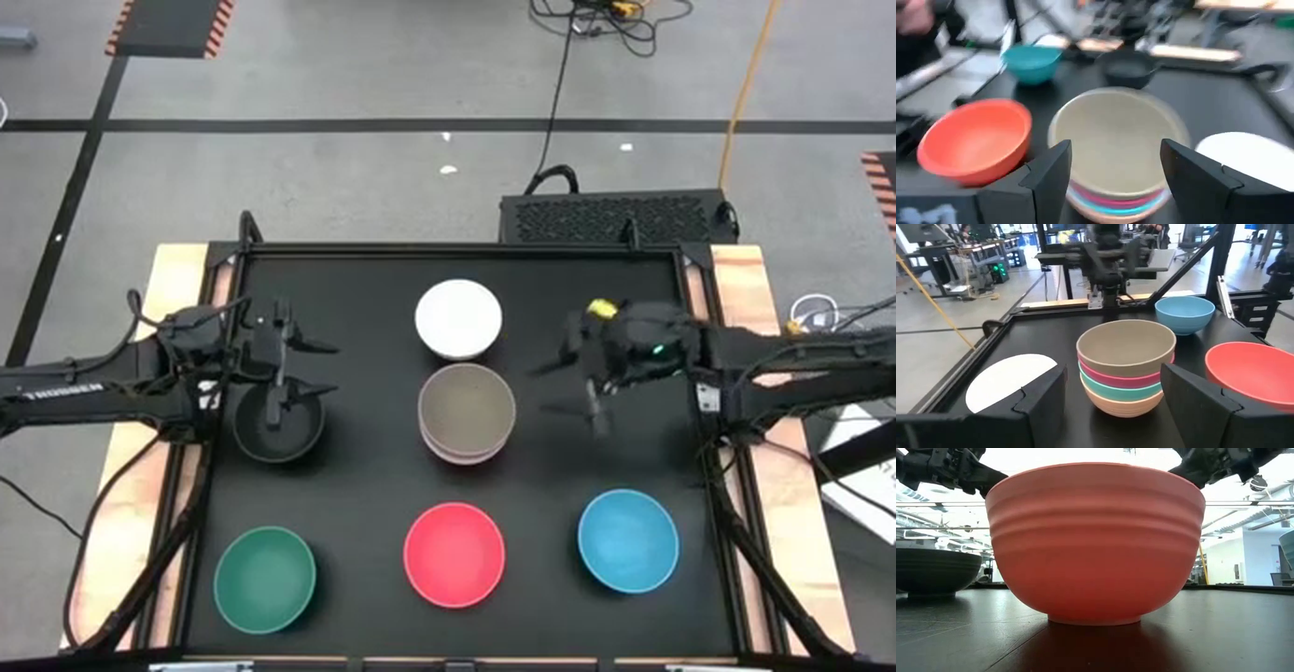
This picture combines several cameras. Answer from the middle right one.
Estimate how much forward motion is left before the fingertips draw even with the orange bowl located at (1123, 405).
[a] 0.13 meters
[b] 0.06 meters
[a]
tool tip to the magenta bowl located at (1123, 382), in tool frame
[a] 0.02 meters right; 0.08 meters up; 0.12 meters forward
[b] 0.02 meters right; 0.08 meters down; 0.12 meters forward
[c] 0.02 meters left; 0.08 meters up; 0.12 meters forward
[d] 0.02 meters left; 0.08 meters down; 0.12 meters forward
[b]
left or right to line up w/ the orange bowl located at (1123, 405)?
[a] left
[b] right
[b]
